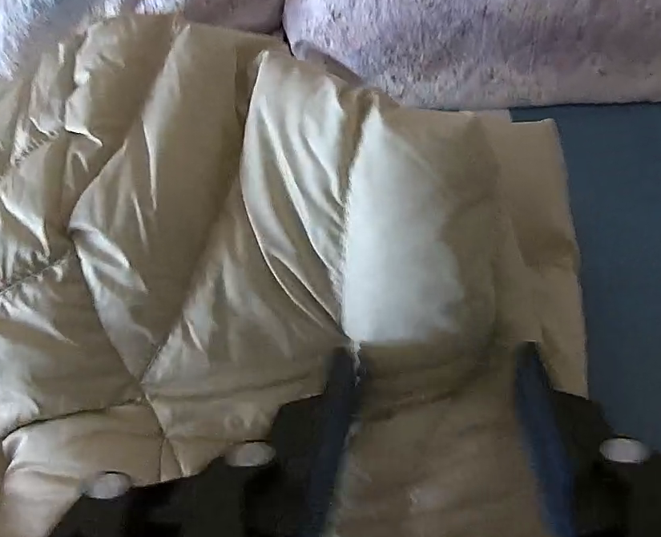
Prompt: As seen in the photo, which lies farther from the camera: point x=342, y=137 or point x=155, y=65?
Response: point x=155, y=65

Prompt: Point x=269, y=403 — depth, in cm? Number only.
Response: 11.0

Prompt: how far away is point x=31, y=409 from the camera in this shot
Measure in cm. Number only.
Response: 11.9

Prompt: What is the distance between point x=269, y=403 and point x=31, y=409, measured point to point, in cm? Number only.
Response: 7.4

